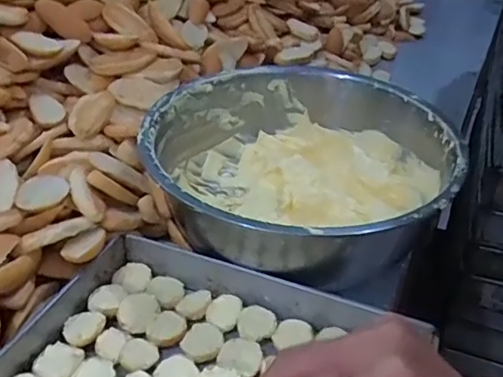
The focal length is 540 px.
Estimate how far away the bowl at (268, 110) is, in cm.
69.2
